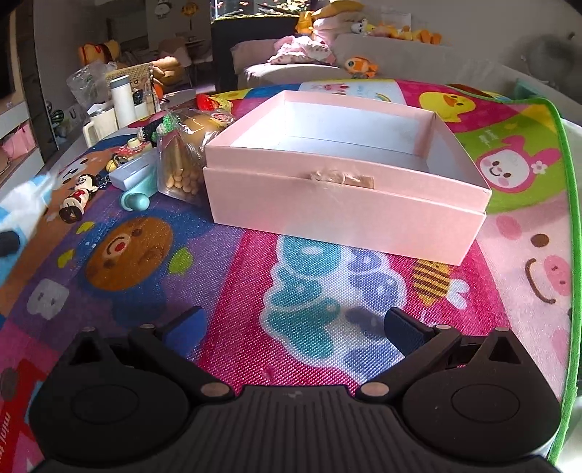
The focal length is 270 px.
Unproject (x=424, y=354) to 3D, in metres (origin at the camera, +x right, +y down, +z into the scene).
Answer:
(0.038, 0.032, 0.069)

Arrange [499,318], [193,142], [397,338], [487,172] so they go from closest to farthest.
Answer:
[397,338] → [499,318] → [193,142] → [487,172]

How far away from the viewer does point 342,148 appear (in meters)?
0.30

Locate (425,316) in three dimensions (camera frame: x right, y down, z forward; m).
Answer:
(0.078, 0.042, 0.147)

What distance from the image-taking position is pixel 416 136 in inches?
11.19

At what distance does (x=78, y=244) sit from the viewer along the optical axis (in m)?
0.19

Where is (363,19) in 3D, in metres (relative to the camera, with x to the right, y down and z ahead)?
(0.459, -1.527, 1.301)

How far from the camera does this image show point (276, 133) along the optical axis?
0.956 feet

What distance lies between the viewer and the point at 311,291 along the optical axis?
16.1cm

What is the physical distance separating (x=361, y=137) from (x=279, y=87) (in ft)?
0.83

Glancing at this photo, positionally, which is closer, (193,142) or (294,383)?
(294,383)

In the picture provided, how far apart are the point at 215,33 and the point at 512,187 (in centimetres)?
235.0

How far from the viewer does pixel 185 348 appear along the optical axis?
0.331 feet

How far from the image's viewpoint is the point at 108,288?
158mm

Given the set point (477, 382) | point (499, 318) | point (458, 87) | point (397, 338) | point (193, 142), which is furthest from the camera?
point (458, 87)

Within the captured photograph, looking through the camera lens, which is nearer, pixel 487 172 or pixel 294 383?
pixel 294 383

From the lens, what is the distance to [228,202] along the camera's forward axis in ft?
0.63

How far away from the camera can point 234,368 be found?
0.410 feet

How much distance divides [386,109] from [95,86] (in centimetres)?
103.0

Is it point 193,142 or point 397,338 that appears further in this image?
point 193,142

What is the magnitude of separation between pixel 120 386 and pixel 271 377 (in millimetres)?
85

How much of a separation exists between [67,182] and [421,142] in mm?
475

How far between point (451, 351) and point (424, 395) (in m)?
0.03
